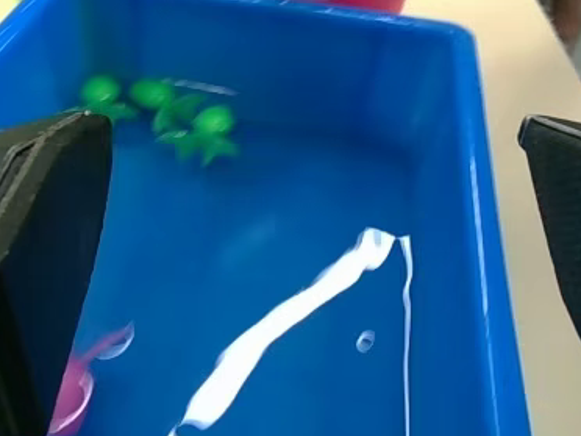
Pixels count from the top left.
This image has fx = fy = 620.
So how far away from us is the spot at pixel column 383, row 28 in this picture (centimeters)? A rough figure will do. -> 26 cm
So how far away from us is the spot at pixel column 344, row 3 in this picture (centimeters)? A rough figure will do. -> 28 cm
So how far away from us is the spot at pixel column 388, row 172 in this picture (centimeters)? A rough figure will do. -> 29 cm
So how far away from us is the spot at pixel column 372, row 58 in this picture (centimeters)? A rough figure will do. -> 27 cm
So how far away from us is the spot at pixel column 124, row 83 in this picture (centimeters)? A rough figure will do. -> 29 cm
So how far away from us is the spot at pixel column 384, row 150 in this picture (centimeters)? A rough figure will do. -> 29 cm
